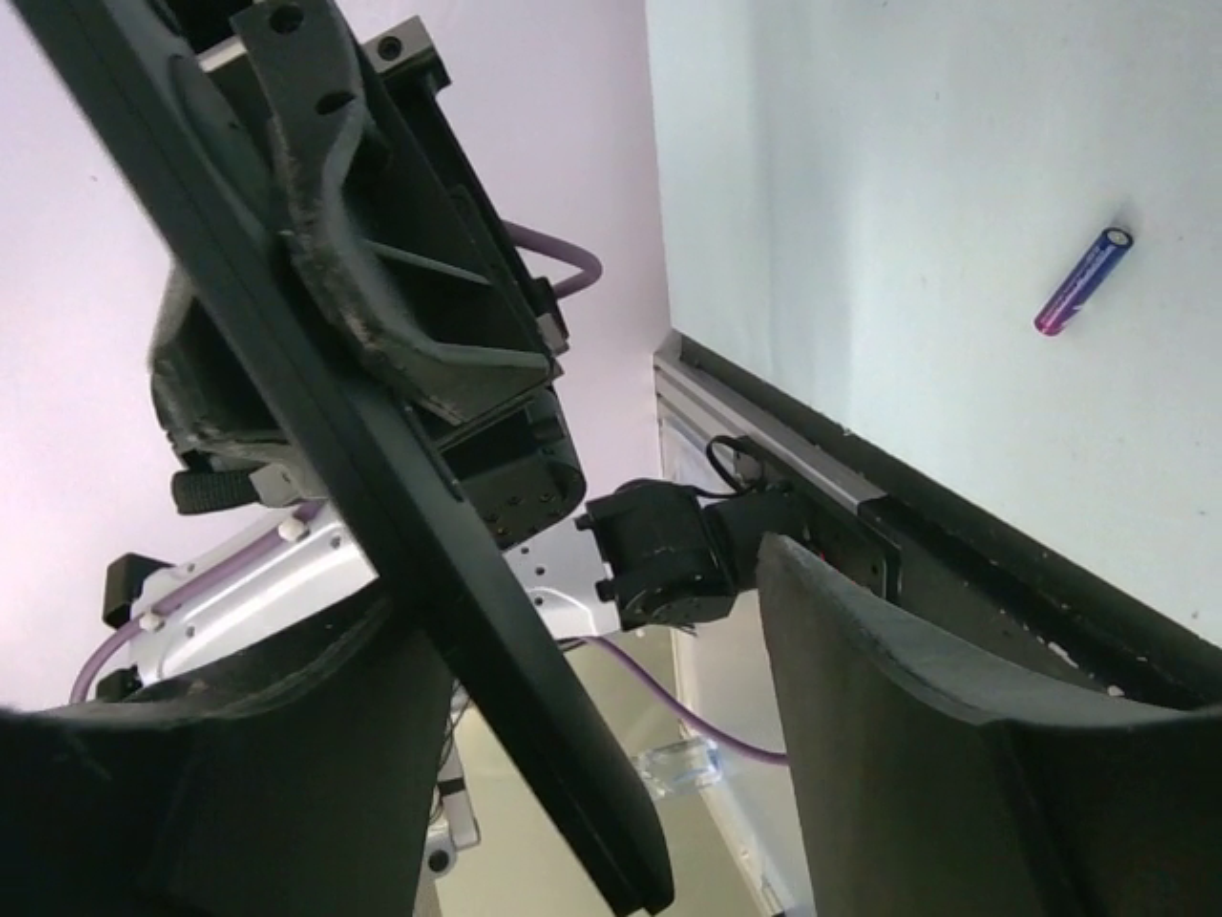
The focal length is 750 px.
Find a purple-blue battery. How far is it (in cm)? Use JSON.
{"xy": [1114, 239], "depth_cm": 23.8}
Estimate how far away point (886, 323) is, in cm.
37.7
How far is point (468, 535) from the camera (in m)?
0.10
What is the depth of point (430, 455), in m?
0.11
